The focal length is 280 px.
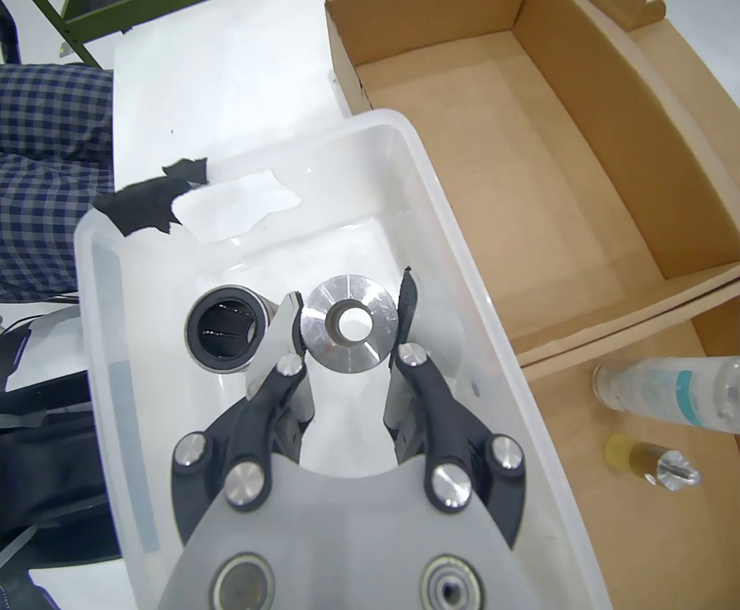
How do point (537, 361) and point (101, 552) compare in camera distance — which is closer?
point (537, 361)

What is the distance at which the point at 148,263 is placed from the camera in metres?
0.190

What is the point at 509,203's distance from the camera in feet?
0.763

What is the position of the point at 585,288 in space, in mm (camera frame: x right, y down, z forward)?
(183, -4, 213)

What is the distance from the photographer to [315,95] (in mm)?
271

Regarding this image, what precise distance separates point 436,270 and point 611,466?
0.203 metres

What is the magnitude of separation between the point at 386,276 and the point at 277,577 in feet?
0.650

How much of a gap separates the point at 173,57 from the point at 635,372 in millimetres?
527

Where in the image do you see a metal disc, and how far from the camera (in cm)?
(350, 360), 10.6 cm

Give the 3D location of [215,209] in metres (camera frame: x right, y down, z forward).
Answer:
(-0.091, -0.053, 0.172)

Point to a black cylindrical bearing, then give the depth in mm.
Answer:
[222, 329], 182 mm

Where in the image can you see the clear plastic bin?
[462,278]

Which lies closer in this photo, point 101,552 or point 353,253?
point 353,253

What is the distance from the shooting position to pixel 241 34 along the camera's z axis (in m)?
0.297

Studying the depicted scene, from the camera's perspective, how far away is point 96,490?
454 mm

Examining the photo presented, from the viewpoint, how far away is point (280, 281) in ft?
0.760

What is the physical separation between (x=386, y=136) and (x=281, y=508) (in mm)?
172

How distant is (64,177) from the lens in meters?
0.339

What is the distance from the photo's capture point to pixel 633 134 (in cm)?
20.0

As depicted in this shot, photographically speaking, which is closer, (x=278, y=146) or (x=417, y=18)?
(x=278, y=146)
